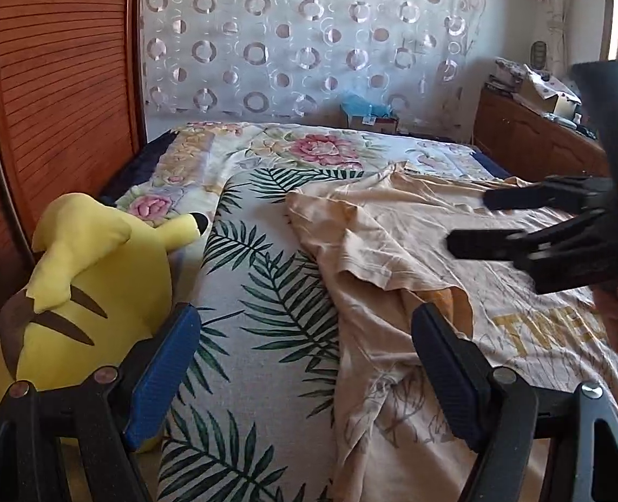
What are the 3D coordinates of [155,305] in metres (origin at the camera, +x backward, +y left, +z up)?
(-0.453, 0.225, -0.083)

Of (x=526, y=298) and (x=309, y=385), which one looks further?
(x=526, y=298)

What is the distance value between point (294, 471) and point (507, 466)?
0.462 feet

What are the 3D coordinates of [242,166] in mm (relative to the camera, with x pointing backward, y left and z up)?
(-1018, 211, 266)

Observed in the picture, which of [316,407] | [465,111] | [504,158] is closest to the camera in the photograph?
[316,407]

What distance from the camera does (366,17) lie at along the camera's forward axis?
1.621m

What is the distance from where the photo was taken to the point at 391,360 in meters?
0.197

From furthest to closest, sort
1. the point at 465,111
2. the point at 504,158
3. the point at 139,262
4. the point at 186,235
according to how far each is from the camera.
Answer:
1. the point at 465,111
2. the point at 504,158
3. the point at 186,235
4. the point at 139,262

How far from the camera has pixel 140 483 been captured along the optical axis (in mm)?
46

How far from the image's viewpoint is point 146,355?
3.23 inches

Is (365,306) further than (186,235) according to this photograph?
No

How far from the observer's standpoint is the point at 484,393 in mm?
68

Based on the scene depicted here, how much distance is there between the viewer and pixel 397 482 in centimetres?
14.5

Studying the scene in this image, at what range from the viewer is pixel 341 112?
1.966 m

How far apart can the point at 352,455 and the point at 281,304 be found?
126 mm

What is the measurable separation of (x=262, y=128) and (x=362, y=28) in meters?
1.033

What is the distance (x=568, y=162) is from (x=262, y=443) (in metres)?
1.826

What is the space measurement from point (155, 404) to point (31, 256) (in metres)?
0.696

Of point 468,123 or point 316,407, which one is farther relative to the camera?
point 468,123

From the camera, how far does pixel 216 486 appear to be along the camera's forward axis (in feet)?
0.460

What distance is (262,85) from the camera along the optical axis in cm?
183.5

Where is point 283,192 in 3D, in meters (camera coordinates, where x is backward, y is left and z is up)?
(-0.386, 0.030, 0.068)

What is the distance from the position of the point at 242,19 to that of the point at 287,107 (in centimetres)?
63.2
